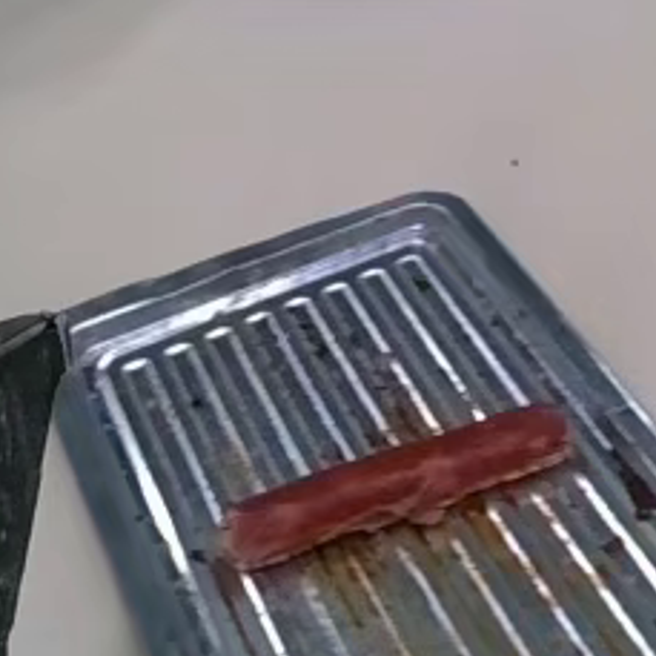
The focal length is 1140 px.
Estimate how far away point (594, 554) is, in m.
0.278
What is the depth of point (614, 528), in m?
0.282
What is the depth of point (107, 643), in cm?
27.9
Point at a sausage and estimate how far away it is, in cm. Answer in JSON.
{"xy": [411, 482], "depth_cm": 27.5}
